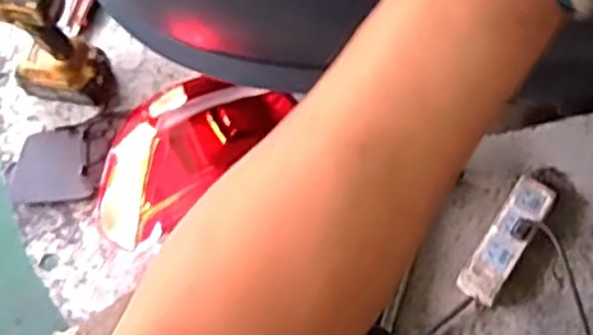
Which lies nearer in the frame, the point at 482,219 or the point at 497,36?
the point at 497,36

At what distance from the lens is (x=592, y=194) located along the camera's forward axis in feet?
3.111

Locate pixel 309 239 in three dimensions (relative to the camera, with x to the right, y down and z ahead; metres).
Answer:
(0.006, 0.031, 0.314)

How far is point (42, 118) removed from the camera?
1066 millimetres

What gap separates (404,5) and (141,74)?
0.802m

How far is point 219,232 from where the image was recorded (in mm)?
311

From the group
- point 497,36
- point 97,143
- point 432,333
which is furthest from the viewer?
point 97,143

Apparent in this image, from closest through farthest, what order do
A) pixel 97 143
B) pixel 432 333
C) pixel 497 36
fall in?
pixel 497 36, pixel 432 333, pixel 97 143

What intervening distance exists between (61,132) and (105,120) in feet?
0.208

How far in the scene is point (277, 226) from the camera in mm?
312

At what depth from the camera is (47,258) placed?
0.996 meters

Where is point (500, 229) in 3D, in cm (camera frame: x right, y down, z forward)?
(25.7, 7.8, 91.3)

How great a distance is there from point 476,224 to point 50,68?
599 mm

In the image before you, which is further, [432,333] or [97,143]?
[97,143]

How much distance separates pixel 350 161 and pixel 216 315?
0.086 meters

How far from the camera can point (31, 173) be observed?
103.4 centimetres

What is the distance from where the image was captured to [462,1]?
0.997 ft

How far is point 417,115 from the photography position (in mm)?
307

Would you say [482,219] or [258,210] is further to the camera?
[482,219]

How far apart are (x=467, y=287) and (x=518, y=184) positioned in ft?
0.496

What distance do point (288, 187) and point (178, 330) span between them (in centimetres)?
7.5

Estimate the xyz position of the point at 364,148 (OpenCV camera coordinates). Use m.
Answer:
(0.029, -0.008, 0.310)

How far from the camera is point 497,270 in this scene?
2.917 ft
